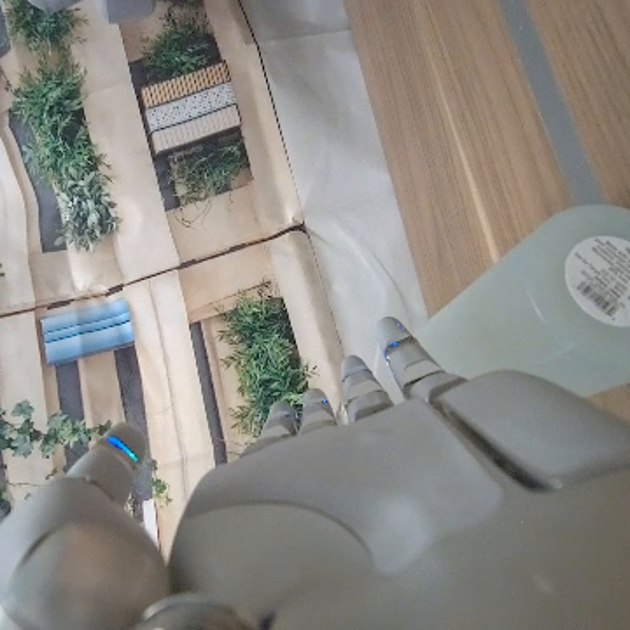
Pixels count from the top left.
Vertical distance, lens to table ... 17.3 centimetres.
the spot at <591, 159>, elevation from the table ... 0.0 centimetres.
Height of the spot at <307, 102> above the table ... 8.4 centimetres.
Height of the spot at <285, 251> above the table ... 15.3 centimetres.
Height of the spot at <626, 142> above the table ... 0.0 centimetres.
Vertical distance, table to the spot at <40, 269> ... 49.4 centimetres.
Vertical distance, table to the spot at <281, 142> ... 13.0 centimetres.
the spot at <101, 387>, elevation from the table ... 42.6 centimetres.
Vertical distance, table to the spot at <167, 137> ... 28.2 centimetres.
